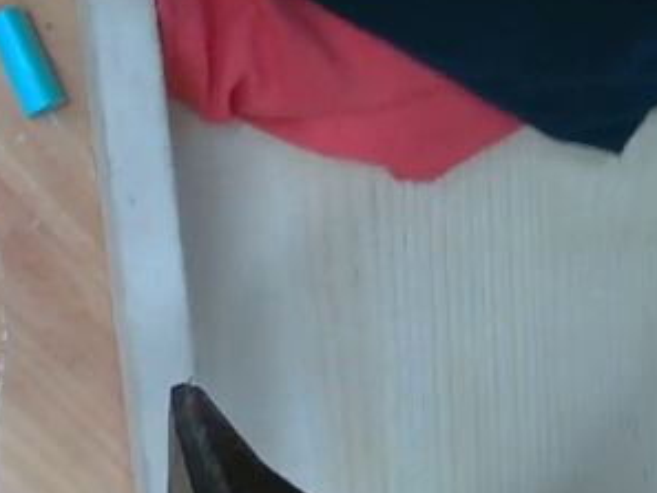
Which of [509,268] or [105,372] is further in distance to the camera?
[509,268]

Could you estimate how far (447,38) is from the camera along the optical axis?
238 millimetres

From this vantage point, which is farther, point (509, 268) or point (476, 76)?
point (509, 268)

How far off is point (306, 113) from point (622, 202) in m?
0.114

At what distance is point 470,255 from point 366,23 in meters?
0.096

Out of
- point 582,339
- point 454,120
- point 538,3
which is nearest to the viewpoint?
point 538,3

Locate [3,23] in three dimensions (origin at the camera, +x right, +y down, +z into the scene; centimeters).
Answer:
(-9.1, -6.3, 25.7)

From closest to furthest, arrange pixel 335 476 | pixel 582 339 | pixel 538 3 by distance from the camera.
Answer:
pixel 538 3, pixel 335 476, pixel 582 339

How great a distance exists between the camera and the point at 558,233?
315 mm

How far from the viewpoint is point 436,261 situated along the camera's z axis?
0.999ft

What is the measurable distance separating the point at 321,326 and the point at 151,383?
0.075 m

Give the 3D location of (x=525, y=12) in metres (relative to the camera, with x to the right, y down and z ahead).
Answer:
(0.042, -0.052, 0.229)

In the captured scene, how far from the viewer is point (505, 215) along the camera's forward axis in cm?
31.0

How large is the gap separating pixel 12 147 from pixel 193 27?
72 millimetres

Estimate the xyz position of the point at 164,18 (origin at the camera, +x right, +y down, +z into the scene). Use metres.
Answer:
(-0.040, -0.055, 0.230)

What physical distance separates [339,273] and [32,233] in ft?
0.307

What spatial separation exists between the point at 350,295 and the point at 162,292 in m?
0.079

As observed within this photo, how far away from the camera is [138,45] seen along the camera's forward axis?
22.7 cm

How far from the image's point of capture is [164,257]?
23.3cm

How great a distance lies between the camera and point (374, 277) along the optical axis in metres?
0.299

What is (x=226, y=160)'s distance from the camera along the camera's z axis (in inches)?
11.13

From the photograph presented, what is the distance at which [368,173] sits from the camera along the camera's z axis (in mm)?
296

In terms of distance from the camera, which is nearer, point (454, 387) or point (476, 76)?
point (476, 76)
